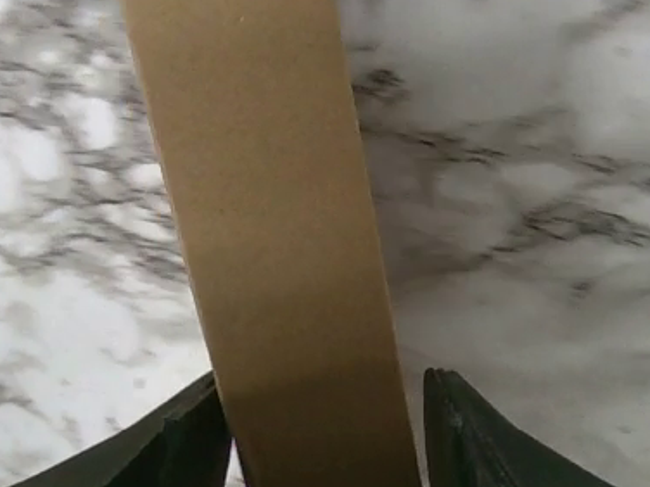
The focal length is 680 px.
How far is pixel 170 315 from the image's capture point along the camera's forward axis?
0.29 metres

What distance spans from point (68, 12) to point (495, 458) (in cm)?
25.2

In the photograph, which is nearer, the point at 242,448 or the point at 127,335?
the point at 242,448

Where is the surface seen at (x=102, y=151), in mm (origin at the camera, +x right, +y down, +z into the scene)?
(-90, -37, 285)

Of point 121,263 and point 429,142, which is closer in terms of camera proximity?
point 429,142

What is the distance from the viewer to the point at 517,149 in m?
0.20

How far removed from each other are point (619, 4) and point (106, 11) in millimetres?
183

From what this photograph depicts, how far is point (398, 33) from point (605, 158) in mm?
71

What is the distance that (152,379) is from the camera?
1.011 ft

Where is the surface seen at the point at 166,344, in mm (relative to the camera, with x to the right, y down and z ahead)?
(-69, 44, 297)

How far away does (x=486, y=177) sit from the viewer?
0.666ft

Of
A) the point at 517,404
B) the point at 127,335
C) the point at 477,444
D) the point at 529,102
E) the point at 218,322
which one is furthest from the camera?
the point at 127,335

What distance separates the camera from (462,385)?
12.8 cm

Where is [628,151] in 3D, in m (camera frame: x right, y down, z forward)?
(0.082, -0.025, 0.181)

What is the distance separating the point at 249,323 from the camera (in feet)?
0.39

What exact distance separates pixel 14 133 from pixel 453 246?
0.684 feet

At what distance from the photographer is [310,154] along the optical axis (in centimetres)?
11.3

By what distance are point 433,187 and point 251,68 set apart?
0.11m

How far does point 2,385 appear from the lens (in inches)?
14.81

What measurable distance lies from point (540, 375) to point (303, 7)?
5.79 inches

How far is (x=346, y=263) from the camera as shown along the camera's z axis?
0.381ft

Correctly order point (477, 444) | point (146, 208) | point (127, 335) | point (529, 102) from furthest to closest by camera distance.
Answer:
point (127, 335) → point (146, 208) → point (529, 102) → point (477, 444)

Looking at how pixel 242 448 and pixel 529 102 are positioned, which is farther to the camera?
pixel 529 102
